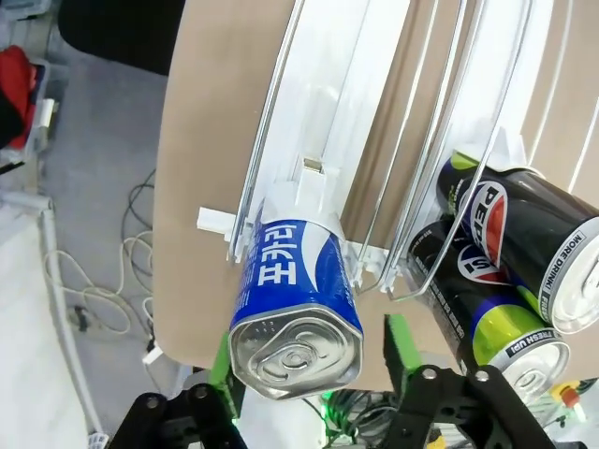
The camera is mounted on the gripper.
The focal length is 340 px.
From the lens, the spot at pixel (60, 400) is about 1385 mm away.
From the blue Pocari can near (295, 300) to the spot at pixel (232, 288) it is 174 mm.
The z-distance from the camera to the blue Pocari can near (295, 300) is 112 mm.
The spot at pixel (88, 413) lies at roughly 1656 mm from the camera.
The spot at pixel (195, 358) is at a depth of 312 mm.
As the crow flies, the spot at pixel (138, 318) to the spot at pixel (60, 400) is 816 mm.
The estimated depth of the spot at pixel (138, 318) from the camera is 1380 mm.
As the crow flies, the spot at pixel (88, 413) to the spot at pixel (195, 358) is 2106 mm.
